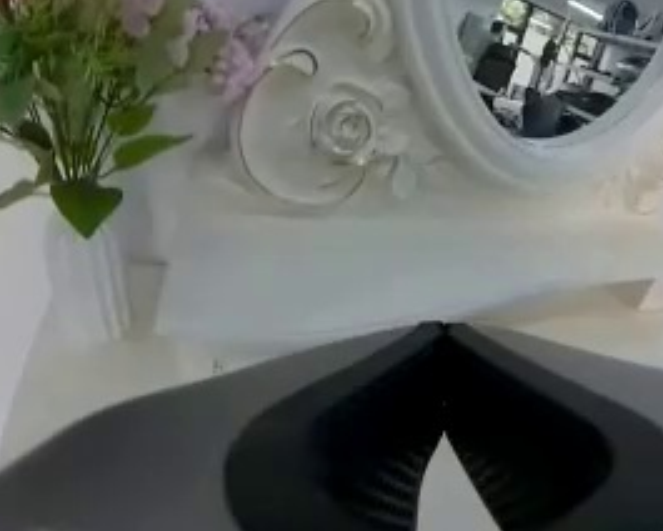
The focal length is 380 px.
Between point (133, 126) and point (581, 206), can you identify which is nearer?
point (133, 126)

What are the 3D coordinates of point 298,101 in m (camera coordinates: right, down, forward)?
(-0.030, -0.125, 0.280)

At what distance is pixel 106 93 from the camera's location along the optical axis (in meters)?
0.221

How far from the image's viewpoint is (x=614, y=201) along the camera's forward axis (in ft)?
1.460

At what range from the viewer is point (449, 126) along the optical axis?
12.07 inches

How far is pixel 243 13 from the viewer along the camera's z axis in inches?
10.06

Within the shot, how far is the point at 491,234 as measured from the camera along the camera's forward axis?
0.392 meters

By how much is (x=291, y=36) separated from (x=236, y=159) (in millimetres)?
106

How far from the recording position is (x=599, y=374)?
0.223ft

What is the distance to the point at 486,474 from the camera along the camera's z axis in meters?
0.093

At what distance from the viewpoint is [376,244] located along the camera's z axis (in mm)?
345

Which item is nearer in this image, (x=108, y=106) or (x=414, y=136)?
(x=108, y=106)

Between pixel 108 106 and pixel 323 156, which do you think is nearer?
pixel 108 106

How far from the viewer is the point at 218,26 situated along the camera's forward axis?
0.210 m

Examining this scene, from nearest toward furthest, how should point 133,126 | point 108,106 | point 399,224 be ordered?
point 108,106 < point 133,126 < point 399,224

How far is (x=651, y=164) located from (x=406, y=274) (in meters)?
0.437

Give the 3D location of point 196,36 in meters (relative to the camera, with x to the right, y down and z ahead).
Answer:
(-0.090, -0.131, 0.204)

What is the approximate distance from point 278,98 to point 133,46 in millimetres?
113

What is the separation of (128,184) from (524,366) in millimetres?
350

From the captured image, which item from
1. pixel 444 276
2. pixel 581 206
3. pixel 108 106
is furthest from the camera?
pixel 581 206

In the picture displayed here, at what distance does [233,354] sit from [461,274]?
7.61 inches

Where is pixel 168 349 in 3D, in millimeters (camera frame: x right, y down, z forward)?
(-134, 72, 328)

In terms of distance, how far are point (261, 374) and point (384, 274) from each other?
0.233 m
